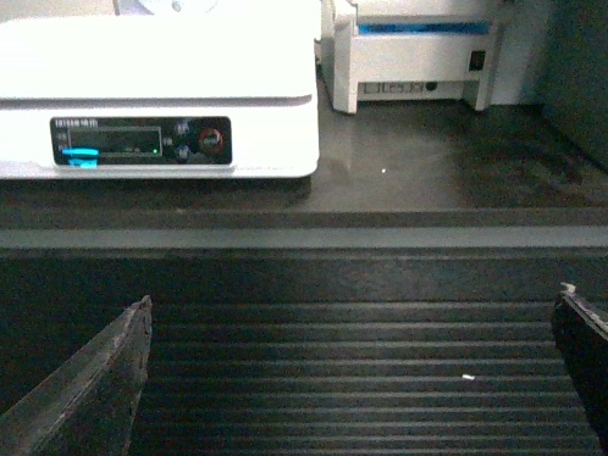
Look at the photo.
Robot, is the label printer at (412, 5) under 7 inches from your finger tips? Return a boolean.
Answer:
False
